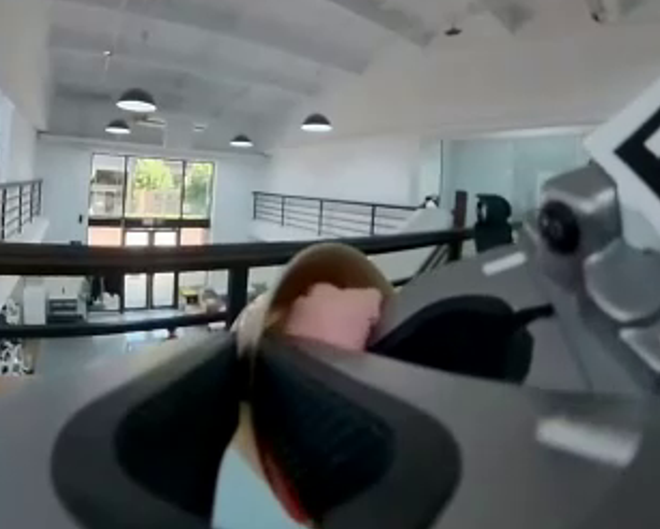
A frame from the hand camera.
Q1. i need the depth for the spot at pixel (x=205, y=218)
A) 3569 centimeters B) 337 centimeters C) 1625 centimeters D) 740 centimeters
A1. D

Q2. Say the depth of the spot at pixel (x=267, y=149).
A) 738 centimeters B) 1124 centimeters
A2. A

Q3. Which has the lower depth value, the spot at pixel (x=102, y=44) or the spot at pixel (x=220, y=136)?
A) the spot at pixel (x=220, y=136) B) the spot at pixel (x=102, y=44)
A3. B

